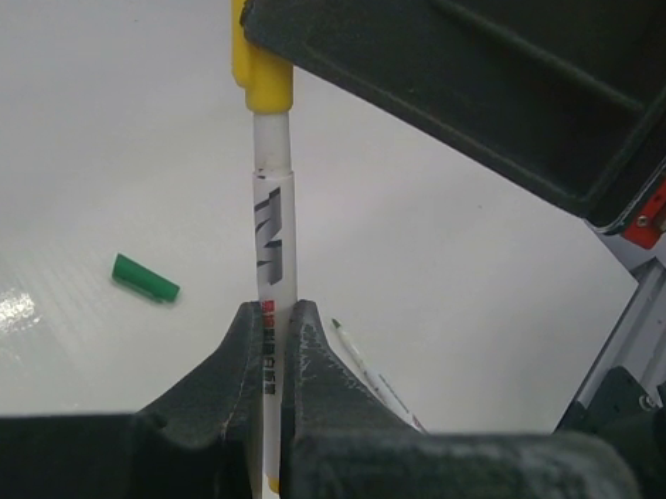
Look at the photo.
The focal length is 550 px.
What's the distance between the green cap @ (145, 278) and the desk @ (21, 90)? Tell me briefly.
About 156 millimetres.

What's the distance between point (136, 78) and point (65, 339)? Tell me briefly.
About 208 millimetres.

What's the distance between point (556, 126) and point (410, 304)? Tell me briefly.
About 318 millimetres.

